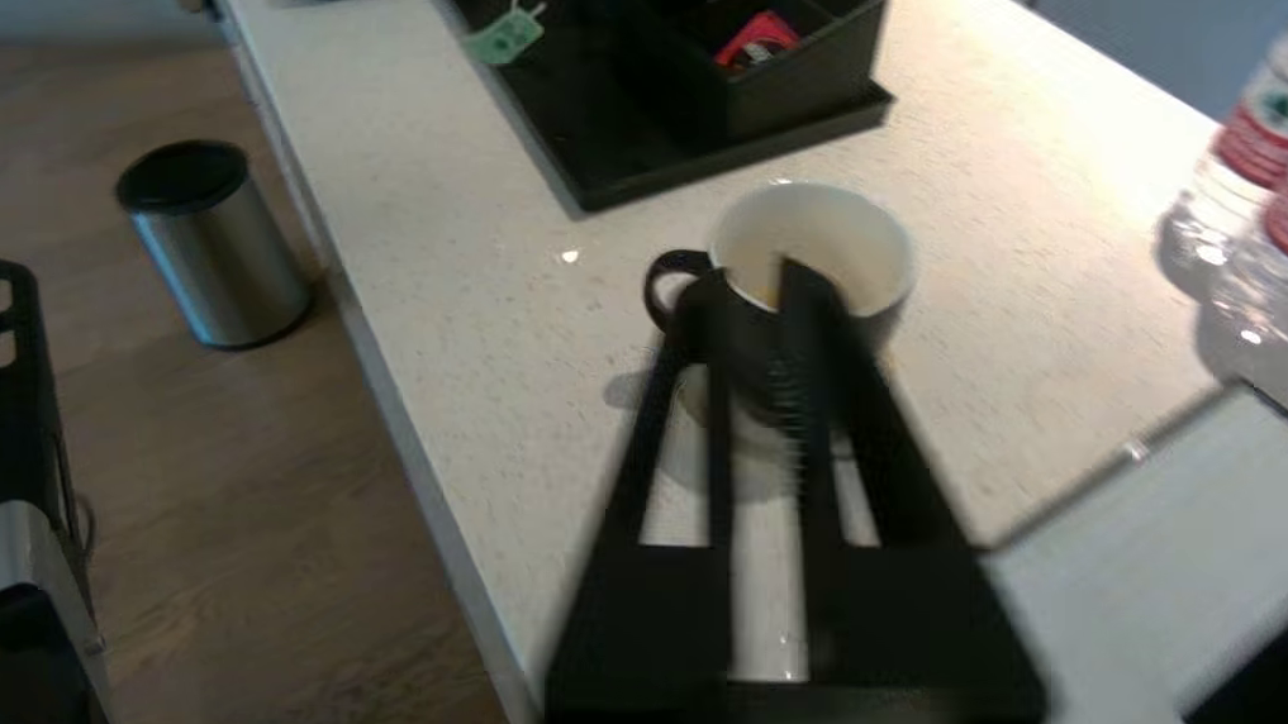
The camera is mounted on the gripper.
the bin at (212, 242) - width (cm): 20.6
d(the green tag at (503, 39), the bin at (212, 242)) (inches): 38.7
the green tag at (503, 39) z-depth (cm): 62.2
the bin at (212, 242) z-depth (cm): 135.3
